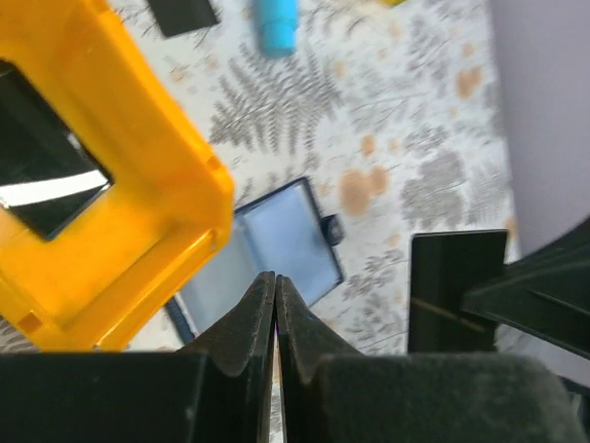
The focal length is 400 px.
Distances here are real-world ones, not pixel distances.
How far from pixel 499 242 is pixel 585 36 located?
1.773 ft

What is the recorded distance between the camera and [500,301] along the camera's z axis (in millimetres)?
231

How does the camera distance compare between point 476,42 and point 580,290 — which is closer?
point 580,290

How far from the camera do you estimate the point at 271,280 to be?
13.2 centimetres

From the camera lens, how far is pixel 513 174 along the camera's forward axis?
2.258 ft

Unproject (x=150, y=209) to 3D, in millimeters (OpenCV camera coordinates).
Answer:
(-97, -8, 266)

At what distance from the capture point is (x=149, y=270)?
0.776ft

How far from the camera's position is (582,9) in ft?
1.92

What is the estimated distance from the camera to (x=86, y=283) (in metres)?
0.24

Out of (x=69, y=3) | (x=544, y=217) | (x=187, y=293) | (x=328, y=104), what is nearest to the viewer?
(x=69, y=3)

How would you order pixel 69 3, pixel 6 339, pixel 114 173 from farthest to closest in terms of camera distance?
1. pixel 114 173
2. pixel 6 339
3. pixel 69 3

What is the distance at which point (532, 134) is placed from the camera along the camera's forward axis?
65.7 cm

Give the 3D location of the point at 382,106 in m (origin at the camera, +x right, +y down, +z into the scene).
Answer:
(0.094, -0.124, 0.441)

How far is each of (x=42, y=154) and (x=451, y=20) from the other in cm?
53.5

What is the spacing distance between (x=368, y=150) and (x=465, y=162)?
0.674ft

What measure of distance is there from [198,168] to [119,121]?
56mm

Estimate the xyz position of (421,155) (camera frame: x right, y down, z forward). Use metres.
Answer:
(0.150, -0.078, 0.486)

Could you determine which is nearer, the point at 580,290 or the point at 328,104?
the point at 580,290

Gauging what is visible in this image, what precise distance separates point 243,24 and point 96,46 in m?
0.16

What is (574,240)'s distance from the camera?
9.17 inches

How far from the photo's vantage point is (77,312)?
0.764 ft

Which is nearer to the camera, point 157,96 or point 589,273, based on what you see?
point 157,96

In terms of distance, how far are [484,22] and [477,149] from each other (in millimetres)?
200
